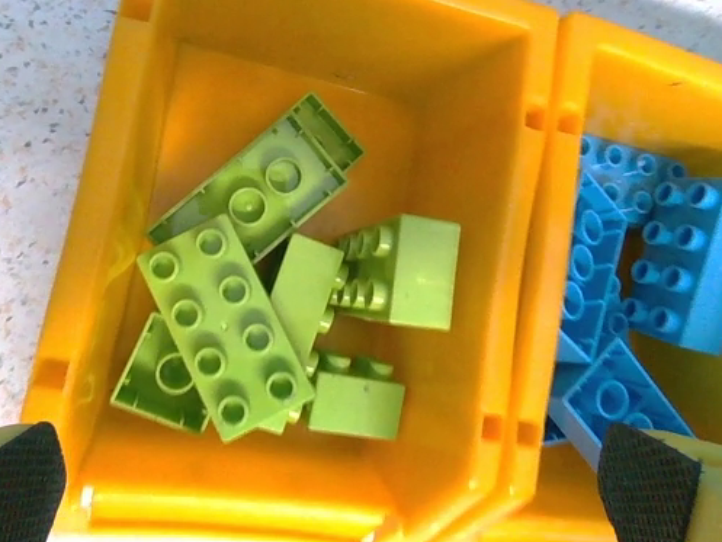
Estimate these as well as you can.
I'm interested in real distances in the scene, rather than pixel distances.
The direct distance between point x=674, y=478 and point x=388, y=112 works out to 0.180 m.
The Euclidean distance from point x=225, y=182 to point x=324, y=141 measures 0.044 m.
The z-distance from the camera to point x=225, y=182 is 0.187 m.
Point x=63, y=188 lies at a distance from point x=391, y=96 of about 0.131 m.
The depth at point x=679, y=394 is 0.233 m.
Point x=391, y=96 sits 0.228 m from the camera.
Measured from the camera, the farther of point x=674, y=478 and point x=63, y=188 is point x=63, y=188.
